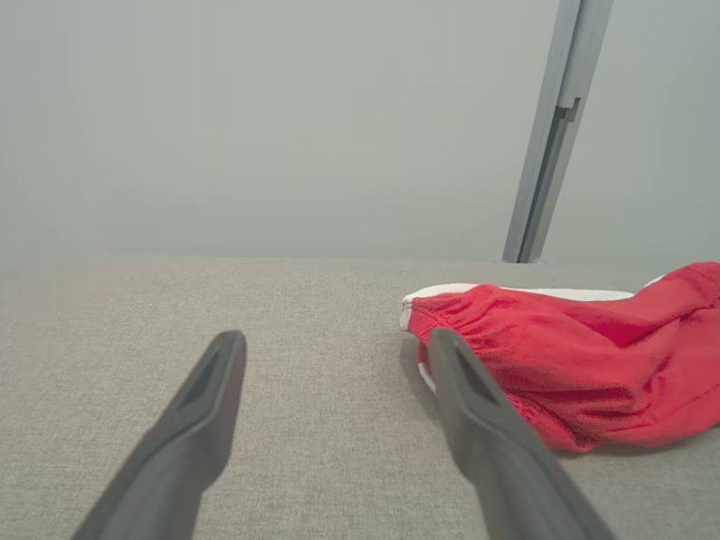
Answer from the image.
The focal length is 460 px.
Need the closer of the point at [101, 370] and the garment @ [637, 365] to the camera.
the garment @ [637, 365]
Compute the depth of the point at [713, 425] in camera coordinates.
around 24.0 centimetres
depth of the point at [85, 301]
around 36.1 centimetres
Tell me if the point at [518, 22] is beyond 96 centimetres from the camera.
no
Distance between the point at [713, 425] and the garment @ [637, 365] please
around 5.9 centimetres
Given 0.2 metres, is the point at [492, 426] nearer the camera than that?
yes
